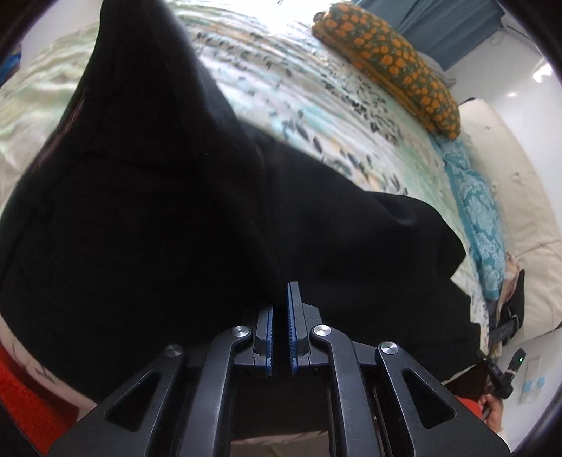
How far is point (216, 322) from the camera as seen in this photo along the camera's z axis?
0.11 meters

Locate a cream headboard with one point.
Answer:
[520,176]

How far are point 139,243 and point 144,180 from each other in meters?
0.04

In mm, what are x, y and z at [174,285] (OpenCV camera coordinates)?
(-54, 28, 101)

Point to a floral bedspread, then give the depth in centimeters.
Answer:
(316,105), 33.9 centimeters

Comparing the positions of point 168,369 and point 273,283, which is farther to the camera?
point 273,283

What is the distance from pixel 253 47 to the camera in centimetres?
34.0

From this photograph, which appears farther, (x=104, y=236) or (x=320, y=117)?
(x=320, y=117)

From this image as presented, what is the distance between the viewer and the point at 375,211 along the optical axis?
18.9cm

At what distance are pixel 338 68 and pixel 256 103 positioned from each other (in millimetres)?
550

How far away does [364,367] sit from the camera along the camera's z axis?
6.1 centimetres

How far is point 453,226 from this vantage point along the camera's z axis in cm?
54.6

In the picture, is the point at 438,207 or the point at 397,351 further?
the point at 438,207

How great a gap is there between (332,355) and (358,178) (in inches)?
11.66

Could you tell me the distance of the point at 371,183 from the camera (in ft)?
1.07

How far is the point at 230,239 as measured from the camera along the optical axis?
0.12 m

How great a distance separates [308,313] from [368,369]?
0.04 metres

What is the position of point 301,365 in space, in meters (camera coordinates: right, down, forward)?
(0.008, 0.044, 0.062)

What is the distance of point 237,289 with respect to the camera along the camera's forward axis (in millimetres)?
116
